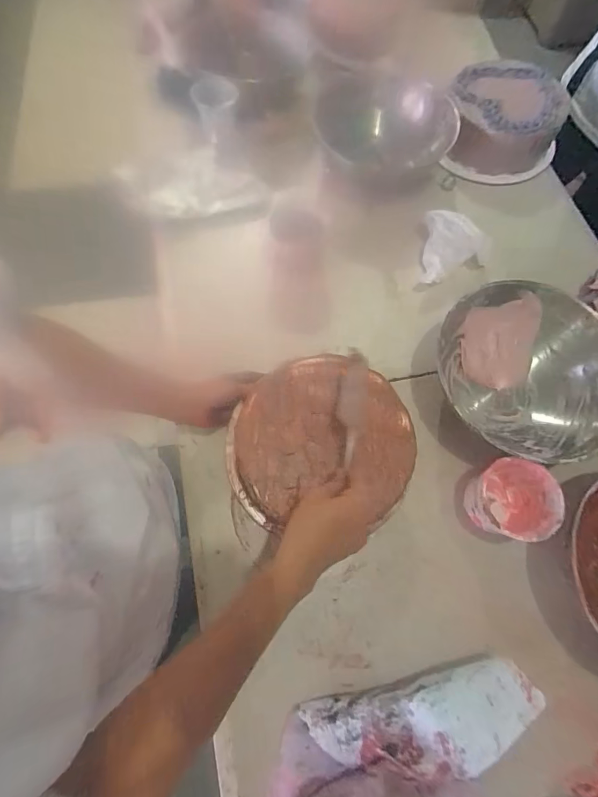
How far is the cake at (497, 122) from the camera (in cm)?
70.2
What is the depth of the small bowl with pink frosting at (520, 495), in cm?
47.9
